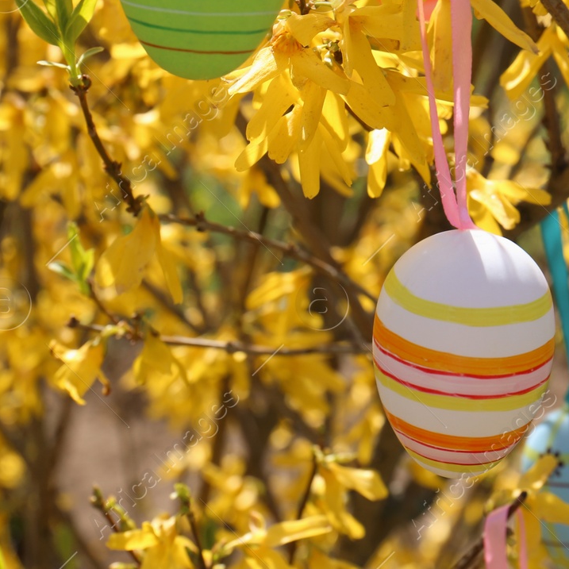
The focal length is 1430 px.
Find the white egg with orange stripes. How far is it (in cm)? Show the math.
Position in the image: (463, 348)
Endpoints: (453, 475), (471, 229)
Size in pixels = √((471 − 453)² + (475 − 229)²) = 247 px
Physical size ≈ 5.8 cm
Depth = focal length × physical size / size in pixels = 1430 × 5.8 / 247 = 33.6 cm
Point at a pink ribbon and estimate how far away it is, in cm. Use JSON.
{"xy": [459, 56], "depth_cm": 33.1}
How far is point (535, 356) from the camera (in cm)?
33.9
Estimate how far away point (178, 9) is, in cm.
32.2
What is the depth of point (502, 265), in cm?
33.8
